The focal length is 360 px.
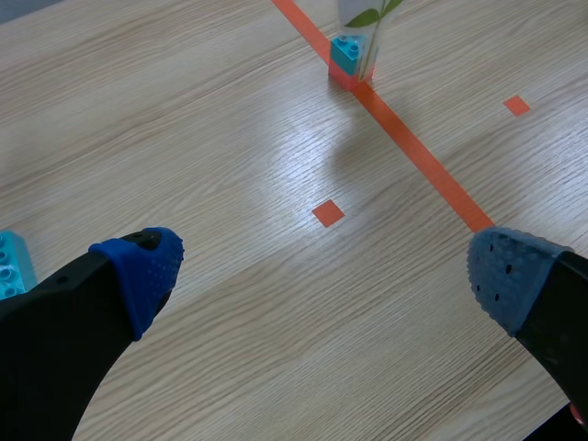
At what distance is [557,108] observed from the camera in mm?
341

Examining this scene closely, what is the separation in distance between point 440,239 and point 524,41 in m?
0.25

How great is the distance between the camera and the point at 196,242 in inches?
11.71

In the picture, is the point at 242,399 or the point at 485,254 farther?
the point at 242,399

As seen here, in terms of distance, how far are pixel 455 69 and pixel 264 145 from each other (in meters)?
0.21

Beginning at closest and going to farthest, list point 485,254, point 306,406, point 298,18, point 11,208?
point 485,254, point 306,406, point 11,208, point 298,18

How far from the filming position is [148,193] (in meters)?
0.32

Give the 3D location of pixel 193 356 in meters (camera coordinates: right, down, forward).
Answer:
(-0.076, 0.095, 0.264)

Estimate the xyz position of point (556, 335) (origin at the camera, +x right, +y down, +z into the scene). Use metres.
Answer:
(0.058, 0.024, 0.080)

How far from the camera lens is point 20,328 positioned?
0.06 metres

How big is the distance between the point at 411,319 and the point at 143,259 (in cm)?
22.7

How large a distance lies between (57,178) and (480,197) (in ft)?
1.23

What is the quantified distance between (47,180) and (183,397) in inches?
9.04

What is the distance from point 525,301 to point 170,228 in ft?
0.89

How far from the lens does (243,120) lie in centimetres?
34.2

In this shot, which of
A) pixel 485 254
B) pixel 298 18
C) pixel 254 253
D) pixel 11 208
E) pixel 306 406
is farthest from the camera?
pixel 298 18

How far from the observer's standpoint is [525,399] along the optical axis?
0.818ft

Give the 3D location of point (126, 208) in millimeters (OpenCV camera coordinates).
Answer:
(-148, -18, 311)

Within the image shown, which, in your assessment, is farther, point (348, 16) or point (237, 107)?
point (237, 107)

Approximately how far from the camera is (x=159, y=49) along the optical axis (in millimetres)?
381

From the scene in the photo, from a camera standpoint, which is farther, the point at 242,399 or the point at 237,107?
the point at 237,107

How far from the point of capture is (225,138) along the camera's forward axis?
0.34m

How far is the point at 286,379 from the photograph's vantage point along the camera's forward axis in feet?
0.84
